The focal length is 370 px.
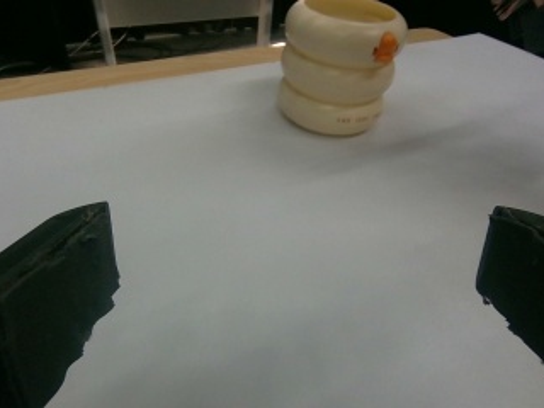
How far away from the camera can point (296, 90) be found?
0.330m

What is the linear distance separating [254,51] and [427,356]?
46.0 centimetres

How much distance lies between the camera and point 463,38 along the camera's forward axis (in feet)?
1.955

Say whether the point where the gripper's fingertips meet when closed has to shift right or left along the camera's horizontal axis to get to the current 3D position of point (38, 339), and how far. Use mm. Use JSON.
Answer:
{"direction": "left", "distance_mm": 46}

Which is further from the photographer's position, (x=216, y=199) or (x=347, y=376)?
(x=216, y=199)

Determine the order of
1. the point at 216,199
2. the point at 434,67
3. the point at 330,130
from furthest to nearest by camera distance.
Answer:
the point at 434,67 > the point at 330,130 > the point at 216,199

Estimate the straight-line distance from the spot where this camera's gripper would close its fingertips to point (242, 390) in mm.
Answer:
102

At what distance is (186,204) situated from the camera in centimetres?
26.0

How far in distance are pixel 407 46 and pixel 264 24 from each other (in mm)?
1460

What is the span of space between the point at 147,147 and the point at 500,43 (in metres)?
0.584

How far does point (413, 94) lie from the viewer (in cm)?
42.7

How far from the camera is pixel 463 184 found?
1.014ft

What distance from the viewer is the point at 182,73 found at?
0.457 meters

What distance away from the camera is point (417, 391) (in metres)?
0.181

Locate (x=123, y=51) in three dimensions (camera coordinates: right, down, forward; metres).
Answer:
(-0.776, -0.793, 1.895)

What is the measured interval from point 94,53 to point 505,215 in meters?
2.063

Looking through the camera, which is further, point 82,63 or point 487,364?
point 82,63

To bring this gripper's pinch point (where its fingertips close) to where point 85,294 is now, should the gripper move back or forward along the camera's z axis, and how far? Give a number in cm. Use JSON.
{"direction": "back", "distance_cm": 3.8}

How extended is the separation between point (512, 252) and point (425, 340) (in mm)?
143

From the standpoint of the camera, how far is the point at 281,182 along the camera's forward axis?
28.8 centimetres

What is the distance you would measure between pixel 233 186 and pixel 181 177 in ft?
0.134

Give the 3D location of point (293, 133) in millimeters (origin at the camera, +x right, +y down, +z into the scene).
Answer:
(19, -65, 341)

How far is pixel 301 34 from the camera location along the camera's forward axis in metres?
0.295

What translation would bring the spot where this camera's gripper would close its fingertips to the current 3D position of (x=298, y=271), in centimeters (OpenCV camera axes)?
(0.9, 3.4, 11.4)

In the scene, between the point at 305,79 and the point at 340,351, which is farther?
the point at 305,79

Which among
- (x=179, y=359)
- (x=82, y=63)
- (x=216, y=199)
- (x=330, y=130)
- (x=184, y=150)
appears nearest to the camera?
(x=179, y=359)

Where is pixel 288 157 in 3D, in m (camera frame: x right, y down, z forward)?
(0.013, -0.040, 0.314)
